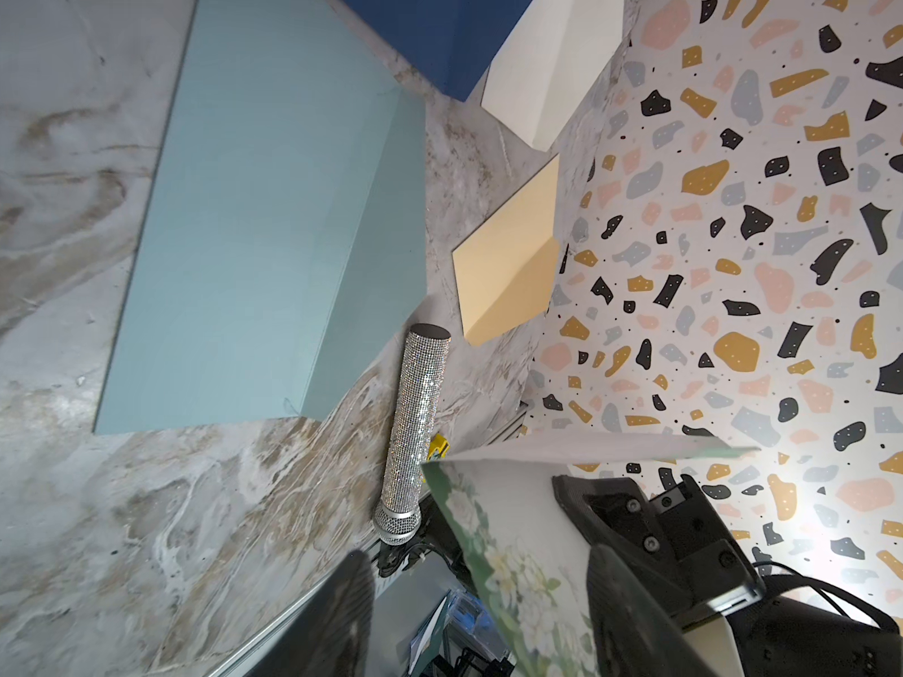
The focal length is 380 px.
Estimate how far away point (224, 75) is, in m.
0.164
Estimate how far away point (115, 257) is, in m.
0.158
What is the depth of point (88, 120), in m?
0.137
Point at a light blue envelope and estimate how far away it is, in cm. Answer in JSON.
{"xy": [276, 288], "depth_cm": 22.2}
